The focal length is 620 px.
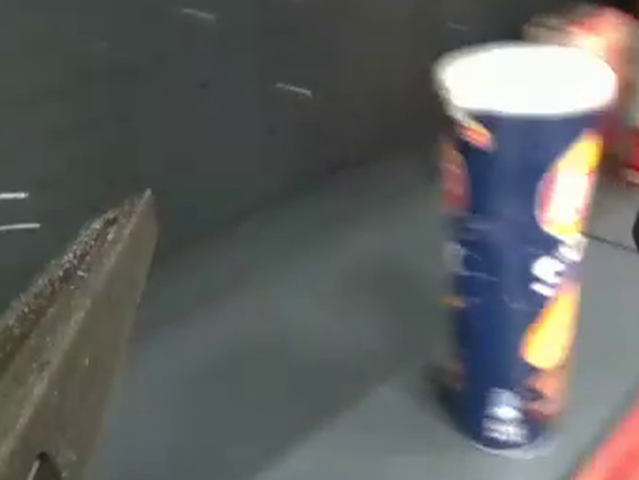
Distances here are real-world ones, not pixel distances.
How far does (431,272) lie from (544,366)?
0.502ft

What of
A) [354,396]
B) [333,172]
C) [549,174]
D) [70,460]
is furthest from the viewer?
[333,172]

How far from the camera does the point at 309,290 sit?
43.8cm

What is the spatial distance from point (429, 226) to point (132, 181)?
0.233 m

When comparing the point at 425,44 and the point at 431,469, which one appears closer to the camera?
the point at 431,469

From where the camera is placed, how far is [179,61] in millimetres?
398

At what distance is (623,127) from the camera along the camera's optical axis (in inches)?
22.17

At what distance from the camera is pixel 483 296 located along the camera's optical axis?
0.961 feet

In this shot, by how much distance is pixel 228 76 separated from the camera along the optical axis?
1.403ft

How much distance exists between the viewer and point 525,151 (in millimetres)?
256

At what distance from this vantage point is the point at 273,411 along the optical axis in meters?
0.357

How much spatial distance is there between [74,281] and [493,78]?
232 millimetres

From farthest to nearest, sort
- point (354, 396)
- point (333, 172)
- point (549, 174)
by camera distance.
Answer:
point (333, 172)
point (354, 396)
point (549, 174)

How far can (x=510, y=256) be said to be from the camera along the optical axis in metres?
0.279

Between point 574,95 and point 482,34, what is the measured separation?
373 mm

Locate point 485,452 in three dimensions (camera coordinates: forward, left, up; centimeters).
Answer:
(33.0, -9.1, -11.6)

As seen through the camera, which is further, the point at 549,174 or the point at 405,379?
the point at 405,379

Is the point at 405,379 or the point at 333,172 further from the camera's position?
the point at 333,172

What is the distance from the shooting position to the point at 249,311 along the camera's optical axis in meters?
0.423

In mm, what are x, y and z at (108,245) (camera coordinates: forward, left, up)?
(106, 36, -1)

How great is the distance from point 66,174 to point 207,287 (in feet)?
0.400

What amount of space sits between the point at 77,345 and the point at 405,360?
0.317 metres

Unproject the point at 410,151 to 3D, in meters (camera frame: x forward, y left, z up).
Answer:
(0.592, -0.089, 0.085)
